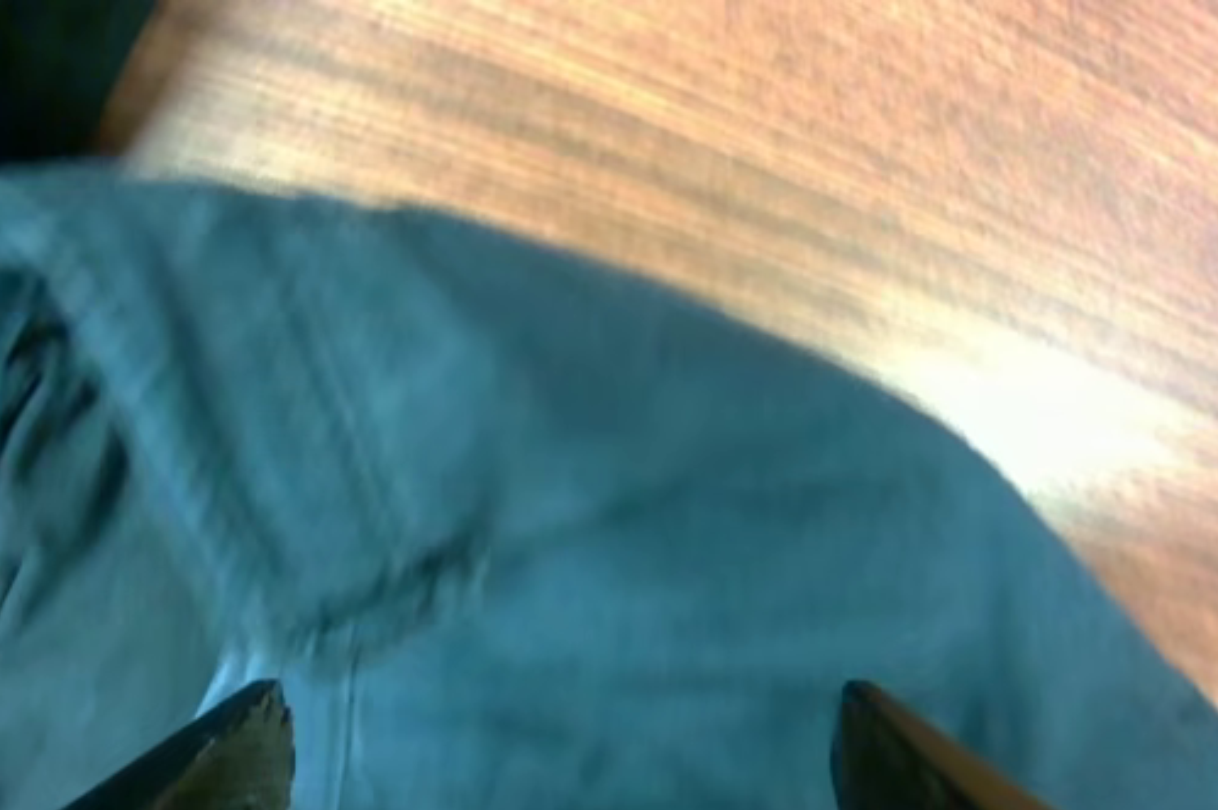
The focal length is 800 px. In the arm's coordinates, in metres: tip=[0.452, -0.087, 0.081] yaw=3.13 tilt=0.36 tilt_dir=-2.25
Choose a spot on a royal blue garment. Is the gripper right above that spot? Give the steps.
Royal blue garment: pixel (230, 437)
Spot straight below the gripper: (476, 521)
Offset right in the picture ≈ -0.050 m
Offset up in the picture ≈ 0.021 m
Picture right, in the arm's axes = (cos(yaw), sin(yaw)) = (cos(3.13), sin(3.13)) = (-1.000, 0.012)
Picture up, in the arm's axes = (-sin(yaw), cos(yaw)) = (-0.012, -1.000)
Move = offset right · picture right + offset up · picture up = -0.050 · (-1.000, 0.012) + 0.021 · (-0.012, -1.000) = (0.050, -0.022) m
New position = tip + move = (0.452, -0.087) + (0.050, -0.022) = (0.502, -0.109) m
Distance to move = √(0.050² + (-0.022)²) = 0.055 m
Lined up (within 0.02 m)? 0.055 ≥ 0.02, so no
